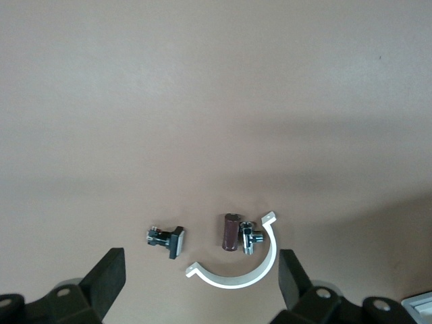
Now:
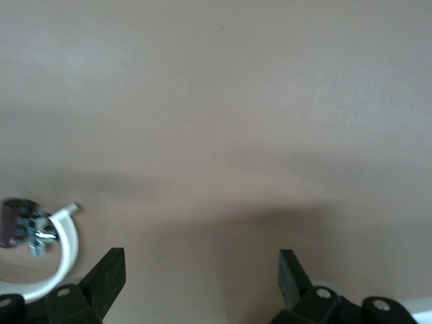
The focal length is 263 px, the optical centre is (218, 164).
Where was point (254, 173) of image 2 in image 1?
[410, 165]
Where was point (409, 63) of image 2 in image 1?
out of view
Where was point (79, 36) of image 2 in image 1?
[270, 86]
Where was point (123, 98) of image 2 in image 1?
[305, 126]
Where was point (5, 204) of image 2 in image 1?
[226, 219]
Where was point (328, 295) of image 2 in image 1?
on the gripper
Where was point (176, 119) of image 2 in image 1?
[346, 135]
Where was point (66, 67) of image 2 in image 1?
[262, 111]
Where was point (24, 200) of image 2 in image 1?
[236, 214]
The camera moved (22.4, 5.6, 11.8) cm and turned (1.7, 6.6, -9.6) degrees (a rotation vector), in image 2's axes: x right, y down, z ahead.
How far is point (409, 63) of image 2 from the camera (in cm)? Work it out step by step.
In image 1: out of view, so can't triangulate
Depth ≈ 35.0 cm
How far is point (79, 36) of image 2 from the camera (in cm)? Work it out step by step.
In image 1: (270, 86)
Lens distortion: small
Corrected for the turn = (270, 86) rotated by (-1.7, -6.6, 9.6) degrees = (250, 103)
Shift in x = 250 − 79 = 171 px
Pixels from centre = 250 − 218 = 32 px
Depth = (focal length × move right − pixels from centre × move ahead) / shift = (263 × 22.4 − 32 × 11.8) / 171 = (5891.2 − 377.6) / 171 = 5513.6 / 171 = 32.2 cm
